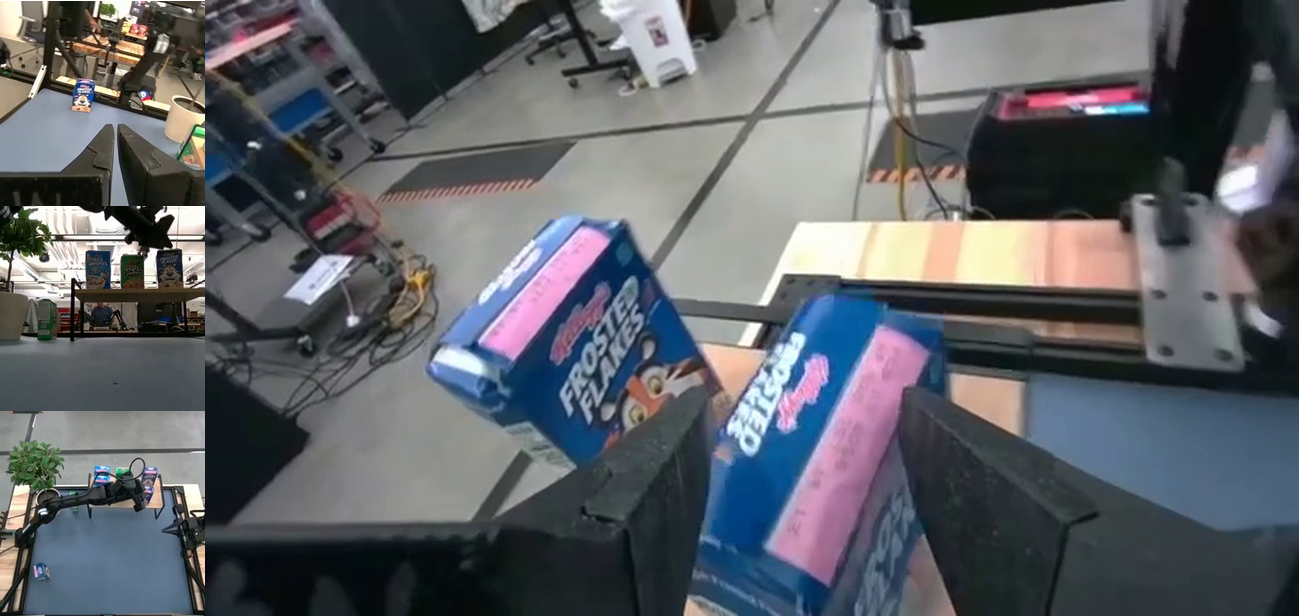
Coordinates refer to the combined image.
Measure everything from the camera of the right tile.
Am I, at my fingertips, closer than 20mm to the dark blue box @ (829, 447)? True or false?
True.
